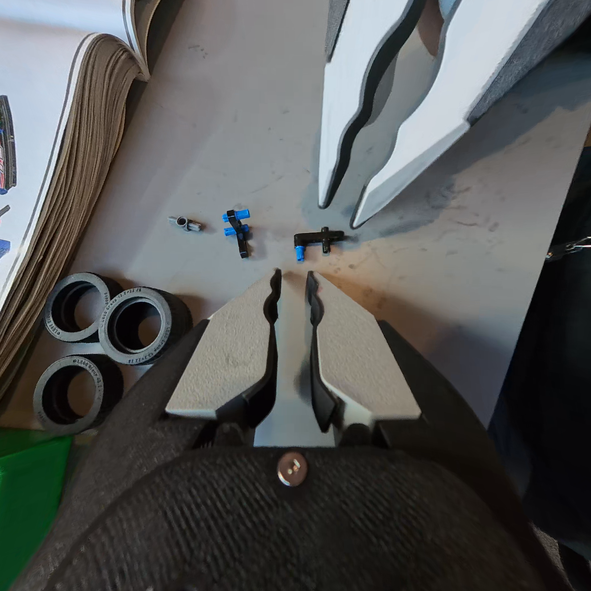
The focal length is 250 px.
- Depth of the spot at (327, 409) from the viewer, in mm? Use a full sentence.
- From where the picture was taken, the spot at (327, 409) is about 72 millimeters away.
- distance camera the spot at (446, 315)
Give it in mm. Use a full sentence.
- The z-distance from the camera to the spot at (446, 315) is 146 millimeters.
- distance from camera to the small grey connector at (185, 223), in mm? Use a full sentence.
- In camera coordinates, the small grey connector at (185, 223) has a depth of 166 millimeters.
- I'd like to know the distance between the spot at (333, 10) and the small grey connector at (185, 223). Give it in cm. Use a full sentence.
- A straight line from the spot at (333, 10) to the small grey connector at (185, 223) would be 13.1 centimeters long.
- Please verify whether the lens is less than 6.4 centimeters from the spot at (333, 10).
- Nope
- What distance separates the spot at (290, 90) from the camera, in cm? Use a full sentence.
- The z-distance from the camera to the spot at (290, 90) is 18.1 centimeters.
